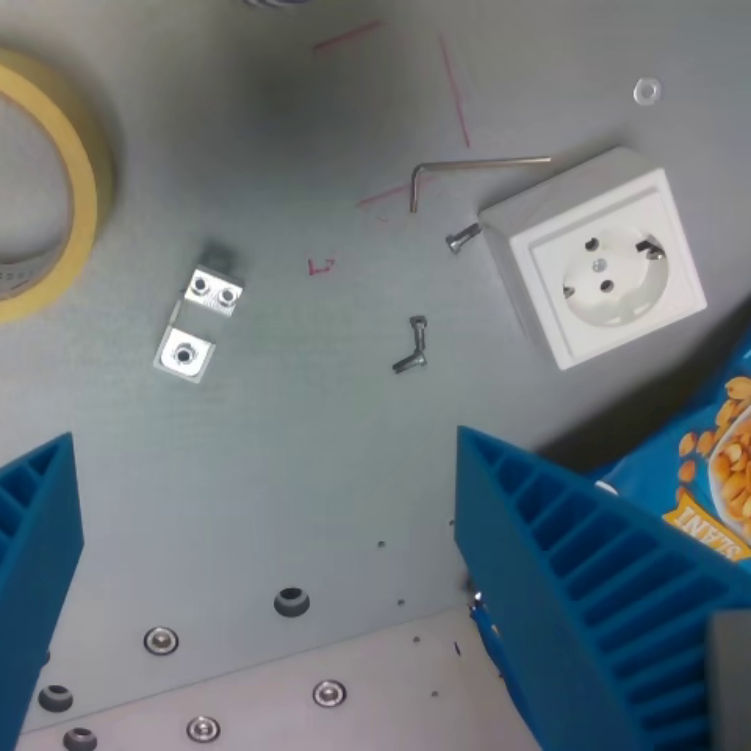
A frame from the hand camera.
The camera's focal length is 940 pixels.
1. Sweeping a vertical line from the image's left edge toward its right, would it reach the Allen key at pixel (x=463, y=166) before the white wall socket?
Yes
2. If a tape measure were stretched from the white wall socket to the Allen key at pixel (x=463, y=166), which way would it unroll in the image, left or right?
Left
